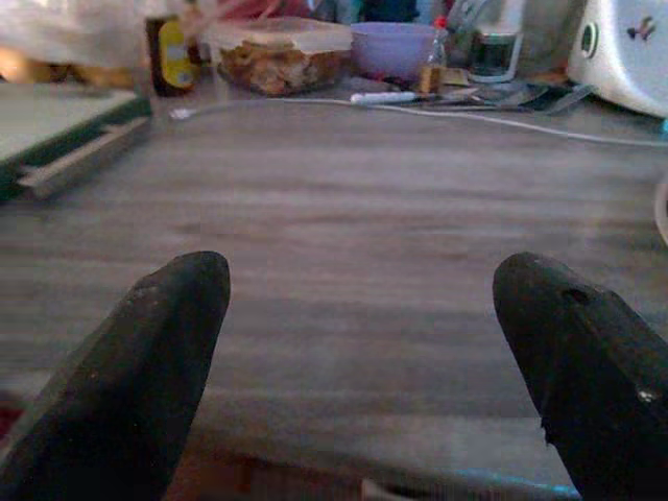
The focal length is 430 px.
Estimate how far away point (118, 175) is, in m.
0.286
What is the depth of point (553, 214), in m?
0.262
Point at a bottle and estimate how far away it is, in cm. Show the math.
Location: (172, 75)
Endpoints: (149, 50), (185, 46)
Size in pixels = √((185 − 149)² + (50 − 46)²) = 36 px
Real size ≈ 3.8 cm
Distance from the camera = focal length × real size ÷ size in pixels = 430 × 3.8 ÷ 36 = 45.4 cm
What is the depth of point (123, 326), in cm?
6.6
